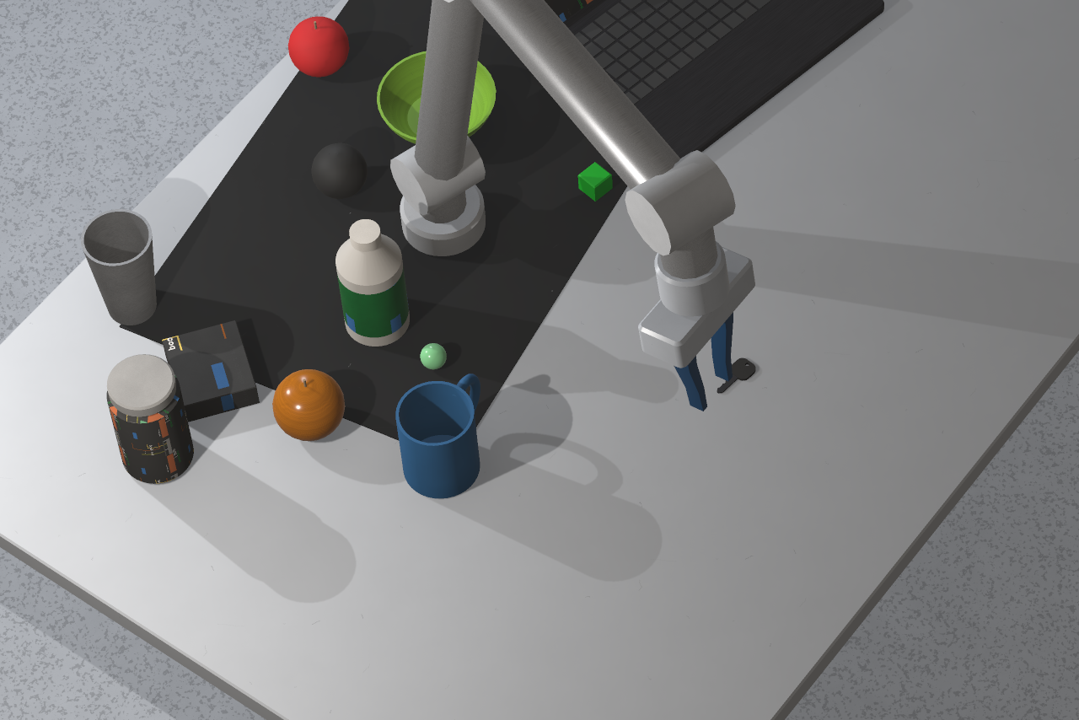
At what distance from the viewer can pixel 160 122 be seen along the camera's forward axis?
466.3cm

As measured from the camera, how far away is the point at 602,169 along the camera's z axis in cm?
376.0

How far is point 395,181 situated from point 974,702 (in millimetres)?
938

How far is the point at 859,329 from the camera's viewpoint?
3661 millimetres

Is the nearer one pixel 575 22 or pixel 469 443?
pixel 469 443

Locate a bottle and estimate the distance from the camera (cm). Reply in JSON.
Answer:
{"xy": [372, 286], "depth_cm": 359.5}

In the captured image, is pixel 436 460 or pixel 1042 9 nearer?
pixel 436 460

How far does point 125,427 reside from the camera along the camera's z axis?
3519mm

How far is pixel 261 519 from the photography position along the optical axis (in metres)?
3.565

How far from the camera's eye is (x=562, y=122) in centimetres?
382.9

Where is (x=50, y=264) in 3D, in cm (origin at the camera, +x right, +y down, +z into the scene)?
(-59.7, -11.7, 454.1)

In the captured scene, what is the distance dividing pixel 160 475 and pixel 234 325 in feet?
0.592

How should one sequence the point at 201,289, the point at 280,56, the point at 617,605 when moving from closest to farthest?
the point at 617,605 < the point at 201,289 < the point at 280,56

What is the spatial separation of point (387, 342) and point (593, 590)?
1.160ft

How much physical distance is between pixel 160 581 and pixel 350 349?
1.035 feet

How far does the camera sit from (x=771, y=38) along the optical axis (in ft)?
12.681

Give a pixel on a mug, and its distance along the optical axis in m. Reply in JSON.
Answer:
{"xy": [439, 437], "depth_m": 3.604}

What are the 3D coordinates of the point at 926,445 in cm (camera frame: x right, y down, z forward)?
(37.2, 8.2, 357.7)

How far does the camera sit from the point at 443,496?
11.694 ft
